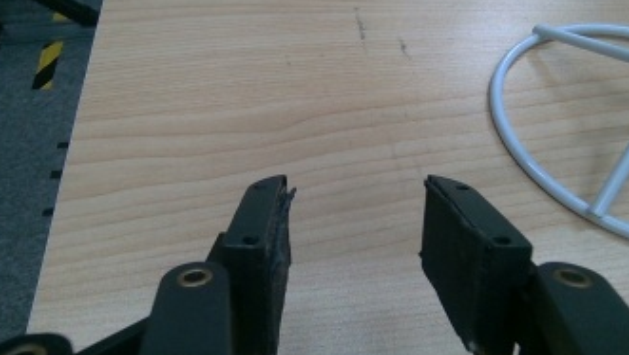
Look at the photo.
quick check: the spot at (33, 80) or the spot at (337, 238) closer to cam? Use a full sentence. For the spot at (33, 80) versus the spot at (337, 238), closer to the camera is the spot at (337, 238).
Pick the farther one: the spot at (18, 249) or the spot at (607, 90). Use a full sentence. When the spot at (18, 249) and the spot at (607, 90) are compared by camera distance, the farther is the spot at (18, 249).
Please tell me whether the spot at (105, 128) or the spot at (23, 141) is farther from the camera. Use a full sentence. Between the spot at (23, 141) and the spot at (105, 128), the one that lies farther from the camera is the spot at (23, 141).
